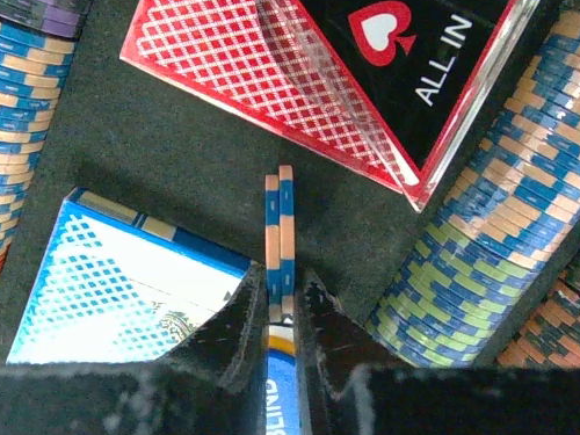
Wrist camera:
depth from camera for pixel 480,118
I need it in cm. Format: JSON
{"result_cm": 14.7}
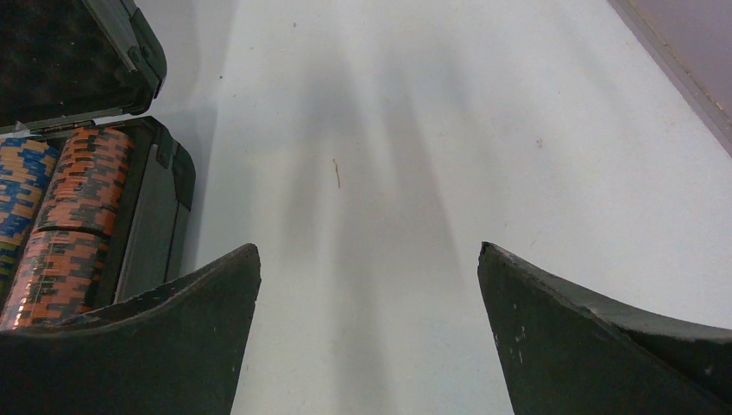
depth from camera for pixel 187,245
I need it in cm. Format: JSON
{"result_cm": 24.9}
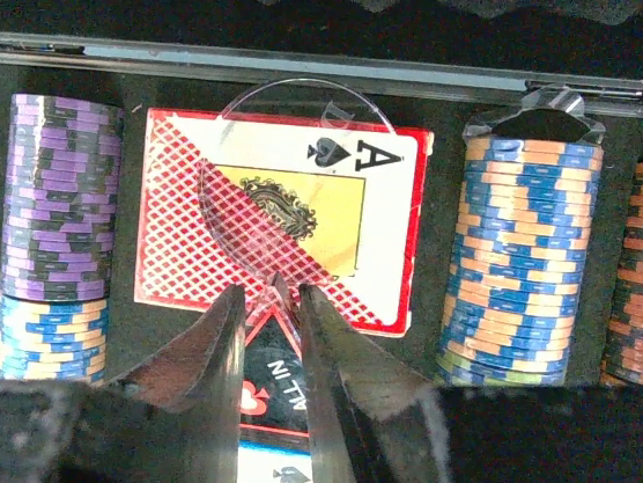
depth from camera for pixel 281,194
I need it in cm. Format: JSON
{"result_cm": 15.2}
